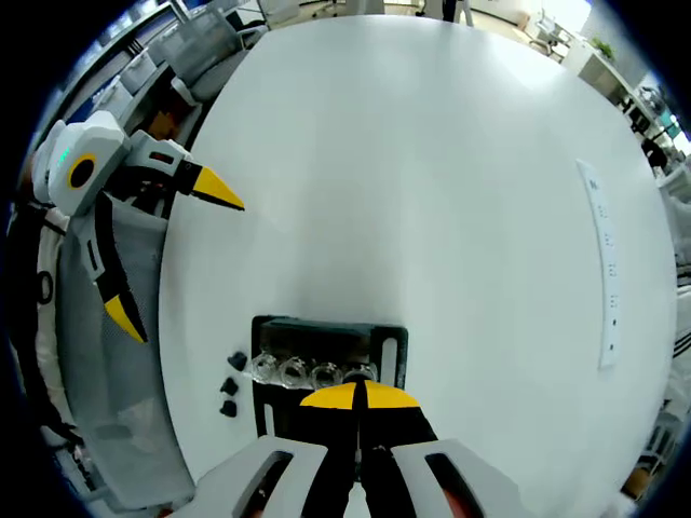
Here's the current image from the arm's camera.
distance from camera to the spot at pixel (366, 344):
14.6 cm
camera distance difference the spot at pixel (198, 186) vs the spot at pixel (261, 460):
9.6 cm
the spot at pixel (334, 380) depth estimate:
13.6 cm
distance from the spot at pixel (216, 371) to the spot at pixel (198, 186):
18.5 cm
the spot at pixel (216, 371) z distance from camera:
19.6 cm
Euclidean the spot at pixel (334, 380)–the spot at pixel (366, 344):
3.2 cm
direct distance the spot at pixel (330, 187)–the spot at pixel (261, 460):
21.4 cm
